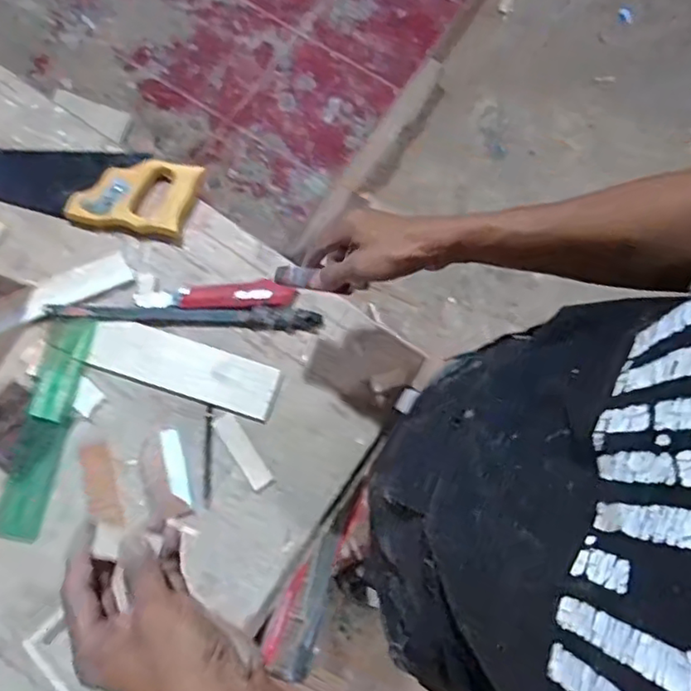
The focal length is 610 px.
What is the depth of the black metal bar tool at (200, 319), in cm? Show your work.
Edge pixels: (48, 317), (322, 319)
Real size parallel to the image plane ~ 31.9 cm
Size in pixels = sqrt((322 - 48)**2 + (319 - 317)**2) = 274 px
Distance from the camera = focal length * real size / size in pixels = 610 * 31.9 / 274 = 71.0 cm
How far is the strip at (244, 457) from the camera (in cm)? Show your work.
Edge pixels: (219, 415), (265, 487)
Real size parallel to the image plane ~ 9.5 cm
Size in pixels = sqrt((265 - 219)**2 + (487 - 415)**2) = 85 px
Distance from the camera = focal length * real size / size in pixels = 610 * 9.5 / 85 = 68.2 cm
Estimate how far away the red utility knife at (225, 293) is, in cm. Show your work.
Edge pixels: (134, 300), (297, 291)
Real size parallel to the image plane ~ 19.2 cm
Size in pixels = sqrt((297 - 134)**2 + (300 - 291)**2) = 163 px
Distance from the camera = focal length * real size / size in pixels = 610 * 19.2 / 163 = 71.9 cm
